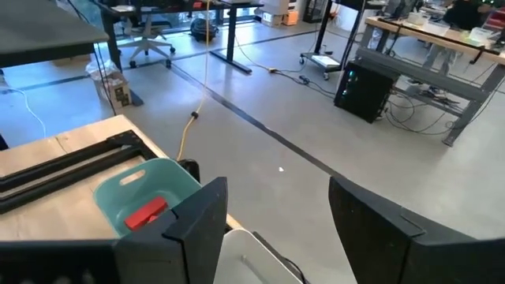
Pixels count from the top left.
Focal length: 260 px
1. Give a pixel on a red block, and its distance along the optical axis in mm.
[146, 213], 469 mm
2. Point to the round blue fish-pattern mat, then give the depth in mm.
I can't find the round blue fish-pattern mat in this picture.
